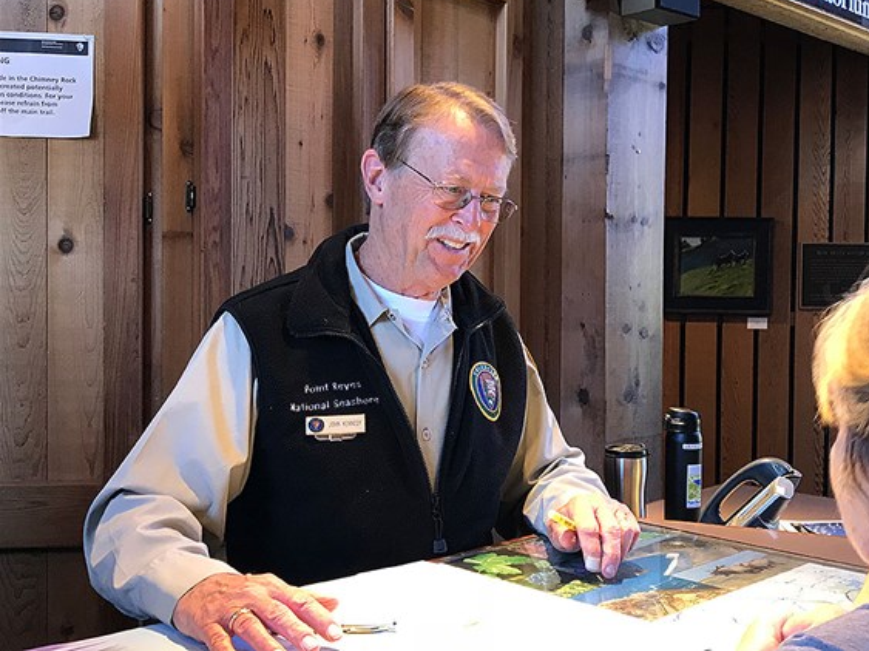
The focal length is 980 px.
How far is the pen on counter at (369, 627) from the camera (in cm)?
129.1
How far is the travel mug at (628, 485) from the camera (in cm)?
233.8
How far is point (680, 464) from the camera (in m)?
2.338
